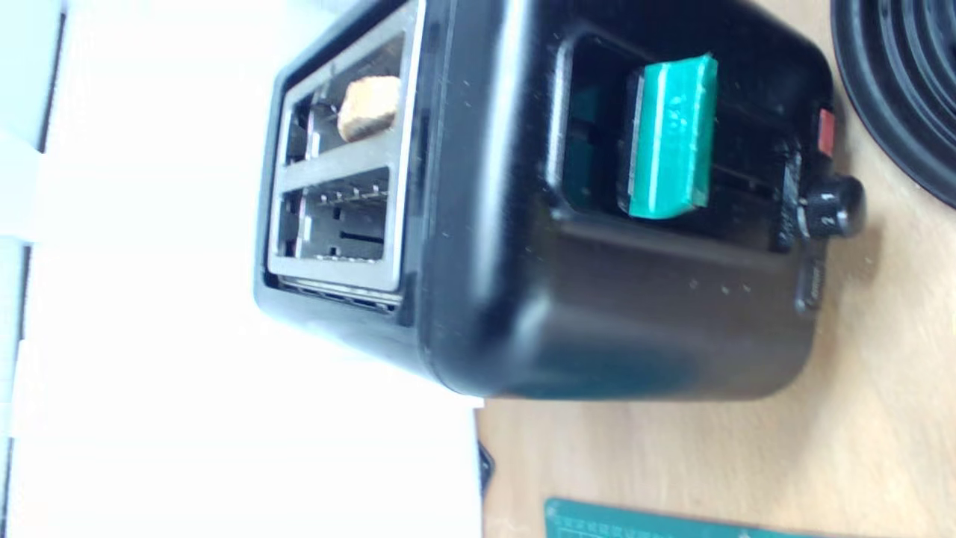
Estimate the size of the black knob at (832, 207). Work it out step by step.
Actual size ~ 3.0 cm
Edges: (832, 176), (832, 236)
Size in the image = 236 - 176 = 60 px
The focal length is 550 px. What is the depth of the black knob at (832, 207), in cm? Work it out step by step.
Distance = focal length * actual size / size in the image = 550 * 3.0 / 60 = 27.5 cm
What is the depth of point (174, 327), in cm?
39.7
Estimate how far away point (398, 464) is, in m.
0.491
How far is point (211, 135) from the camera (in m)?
0.428
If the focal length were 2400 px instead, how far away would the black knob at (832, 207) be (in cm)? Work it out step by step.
Distance = focal length * actual size / size in the image = 2400 * 3.0 / 60 = 120.0 cm
